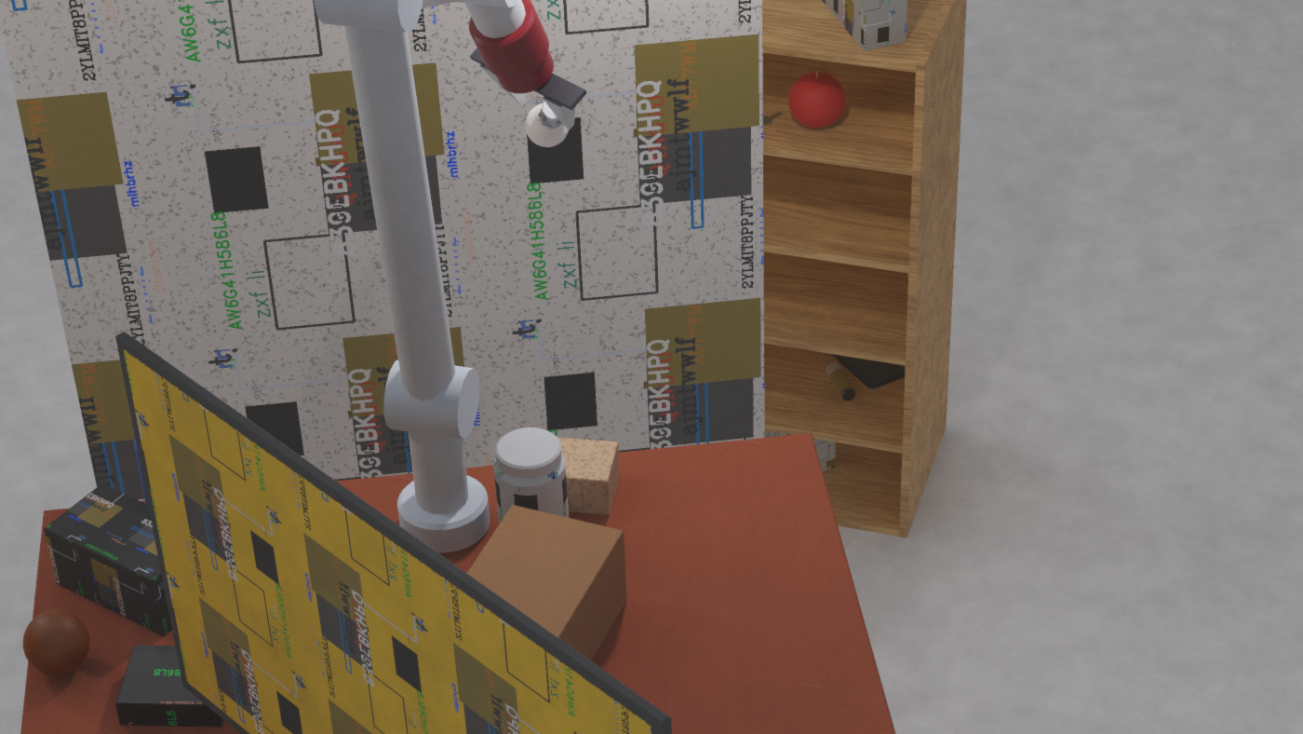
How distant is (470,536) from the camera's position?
92.00 inches

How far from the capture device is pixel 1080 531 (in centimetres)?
374.8

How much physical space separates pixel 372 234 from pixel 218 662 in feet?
2.522

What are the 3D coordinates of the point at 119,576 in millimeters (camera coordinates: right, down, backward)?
(-466, 183, -2251)

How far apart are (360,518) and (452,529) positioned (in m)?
0.592

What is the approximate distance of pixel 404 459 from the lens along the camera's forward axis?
288.4cm

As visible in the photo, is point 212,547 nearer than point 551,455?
Yes

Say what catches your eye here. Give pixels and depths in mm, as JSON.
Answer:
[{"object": "box", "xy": [111, 557], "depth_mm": 2249}, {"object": "bulb", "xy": [544, 127], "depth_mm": 2528}]

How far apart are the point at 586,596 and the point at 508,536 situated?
0.100 metres

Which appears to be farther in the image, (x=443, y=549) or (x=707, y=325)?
(x=707, y=325)

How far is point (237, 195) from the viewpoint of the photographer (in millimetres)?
2651

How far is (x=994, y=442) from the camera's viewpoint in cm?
391.8

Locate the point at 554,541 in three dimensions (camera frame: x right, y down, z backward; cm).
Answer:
(-8.4, 15.1, -222.4)

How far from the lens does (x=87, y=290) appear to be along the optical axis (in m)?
2.698

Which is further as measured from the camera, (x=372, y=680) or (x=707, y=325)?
(x=707, y=325)

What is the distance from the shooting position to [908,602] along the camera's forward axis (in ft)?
11.935

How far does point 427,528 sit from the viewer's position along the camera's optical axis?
7.617 feet

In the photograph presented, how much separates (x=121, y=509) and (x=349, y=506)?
2.054 feet
